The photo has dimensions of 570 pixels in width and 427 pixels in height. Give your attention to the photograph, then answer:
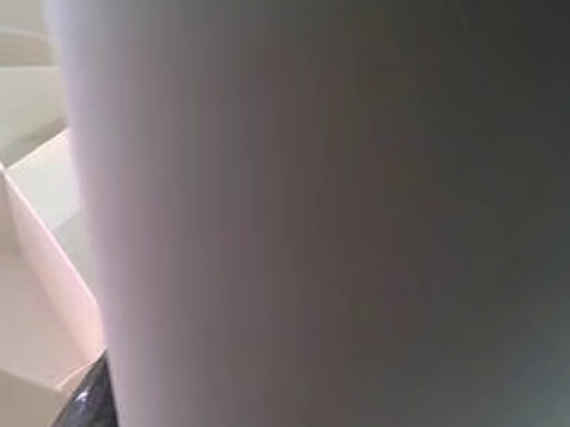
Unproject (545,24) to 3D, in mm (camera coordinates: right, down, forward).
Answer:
(15, -11, 42)

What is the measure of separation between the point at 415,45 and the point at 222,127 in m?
0.013

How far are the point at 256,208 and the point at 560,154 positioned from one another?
1.9 cm

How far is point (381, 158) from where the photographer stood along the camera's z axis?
0.045m

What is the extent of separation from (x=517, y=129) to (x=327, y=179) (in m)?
0.012

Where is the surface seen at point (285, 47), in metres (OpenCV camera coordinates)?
(0.000, -0.010, 0.044)

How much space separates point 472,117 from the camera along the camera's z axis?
44mm

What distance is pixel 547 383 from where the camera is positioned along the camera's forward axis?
5.1 centimetres

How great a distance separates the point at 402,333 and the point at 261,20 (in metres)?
0.023

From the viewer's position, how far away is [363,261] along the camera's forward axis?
0.156ft

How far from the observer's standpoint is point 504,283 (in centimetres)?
4.8

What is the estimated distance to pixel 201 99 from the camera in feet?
0.154

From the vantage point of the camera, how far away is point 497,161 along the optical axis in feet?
0.146

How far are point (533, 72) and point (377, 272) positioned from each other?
15mm

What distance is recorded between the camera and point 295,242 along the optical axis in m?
0.048

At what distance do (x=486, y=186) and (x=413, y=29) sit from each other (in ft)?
0.035

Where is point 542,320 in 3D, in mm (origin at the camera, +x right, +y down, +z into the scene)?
(17, 7, 49)

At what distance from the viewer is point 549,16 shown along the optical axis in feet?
0.136
